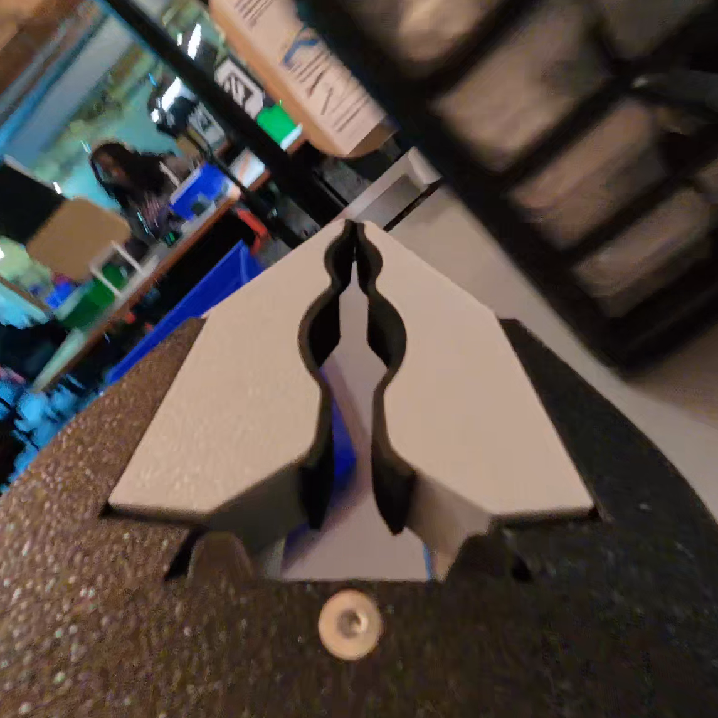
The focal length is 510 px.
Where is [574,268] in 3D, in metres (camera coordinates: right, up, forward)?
(0.089, 0.038, 0.205)

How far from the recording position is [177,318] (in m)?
0.543

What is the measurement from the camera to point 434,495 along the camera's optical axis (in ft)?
0.235

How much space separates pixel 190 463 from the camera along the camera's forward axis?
0.073 m

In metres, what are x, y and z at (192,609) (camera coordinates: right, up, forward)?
(-0.017, -0.025, 0.056)

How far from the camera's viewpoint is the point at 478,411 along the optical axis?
0.264 feet

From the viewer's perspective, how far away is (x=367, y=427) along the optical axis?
358 mm

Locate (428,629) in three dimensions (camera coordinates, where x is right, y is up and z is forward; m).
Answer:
(0.007, -0.026, 0.055)

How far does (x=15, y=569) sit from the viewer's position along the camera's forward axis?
0.062 meters

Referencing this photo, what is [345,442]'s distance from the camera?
0.337 meters

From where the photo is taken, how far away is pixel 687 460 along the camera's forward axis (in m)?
0.201

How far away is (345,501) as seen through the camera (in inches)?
12.93
